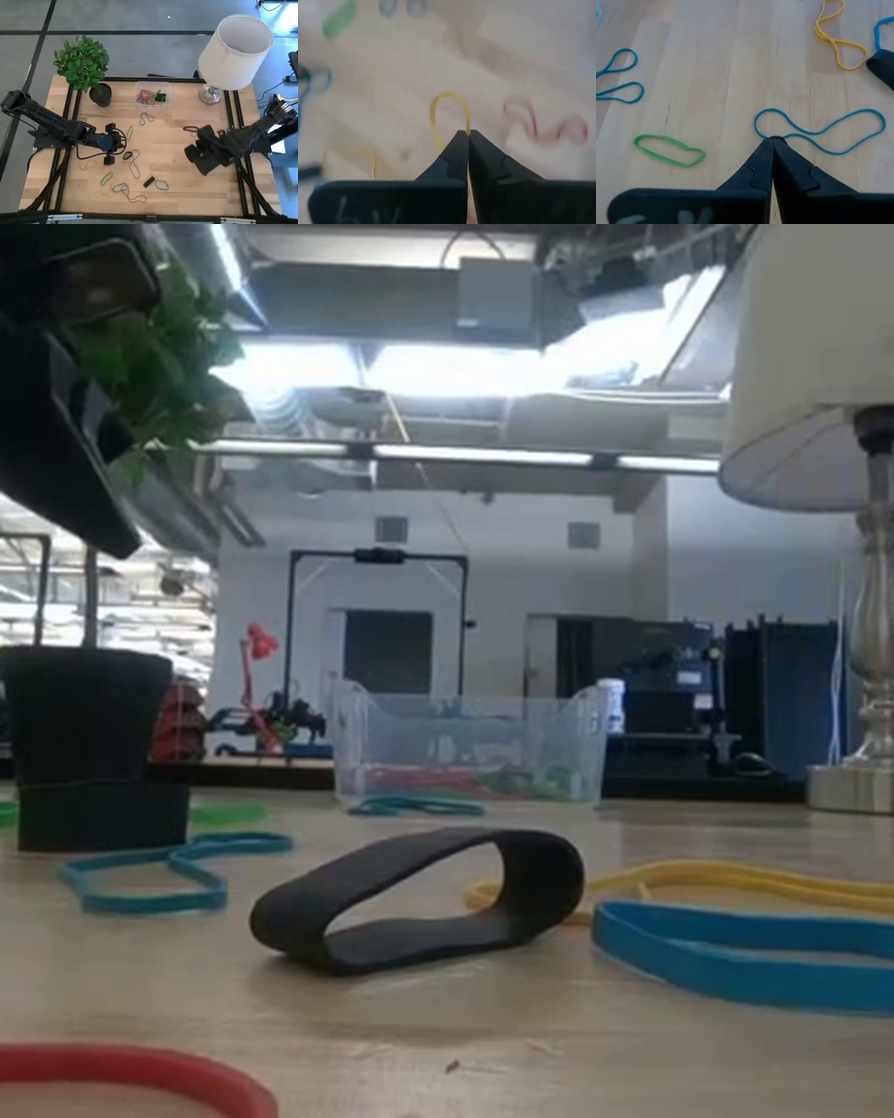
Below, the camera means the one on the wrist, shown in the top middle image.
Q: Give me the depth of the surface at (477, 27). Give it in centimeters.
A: Somewhere near 33.9 cm.
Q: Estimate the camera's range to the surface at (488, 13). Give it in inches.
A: The surface at (488, 13) sits about 13.5 in away.
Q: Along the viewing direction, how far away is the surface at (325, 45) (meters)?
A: Looks like 0.351 m.
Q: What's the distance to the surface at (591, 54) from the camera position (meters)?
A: That's 0.316 m.
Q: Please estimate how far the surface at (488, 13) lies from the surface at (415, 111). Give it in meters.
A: I get 0.209 m.
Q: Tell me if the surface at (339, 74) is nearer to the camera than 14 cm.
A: Nope.
